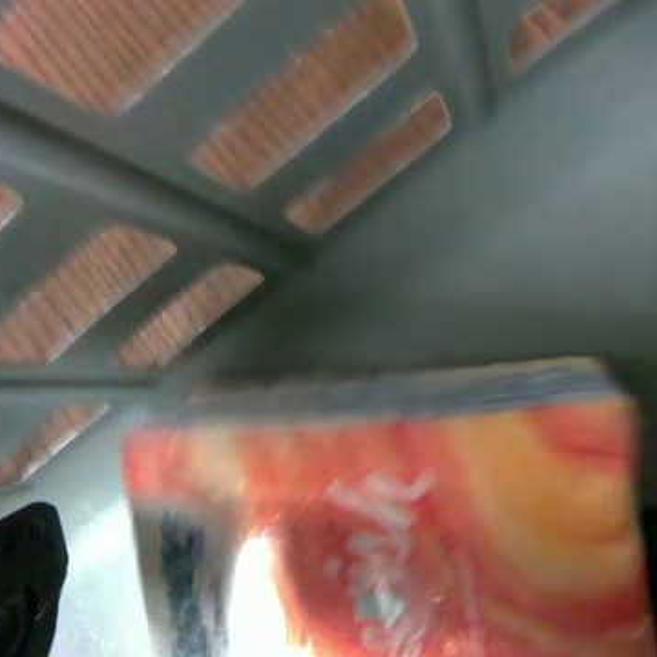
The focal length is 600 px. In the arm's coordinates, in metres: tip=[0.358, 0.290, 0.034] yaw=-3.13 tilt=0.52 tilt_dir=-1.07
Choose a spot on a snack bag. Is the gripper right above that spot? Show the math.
Snack bag: pixel (384, 517)
Going straight down, the gripper lands at: (336, 539)
Offset right in the picture ≈ 0.012 m
Offset up in the picture ≈ 0.011 m
Picture right, in the arm's axes = (cos(yaw), sin(yaw)) = (cos(-3.13), sin(-3.13)) = (-1.000, -0.012)
Picture up, in the arm's axes = (-sin(yaw), cos(yaw)) = (0.012, -1.000)
Move = offset right · picture right + offset up · picture up = 0.012 · (-1.000, -0.012) + 0.011 · (0.012, -1.000) = (-0.012, -0.011) m
Target = tip + move = (0.358, 0.290) + (-0.012, -0.011) = (0.346, 0.279) m
Length of the move = √((-0.012)² + (-0.011)²) = 0.016 m
Lined up (within 0.02 m)? 0.016 < 0.02, so yes
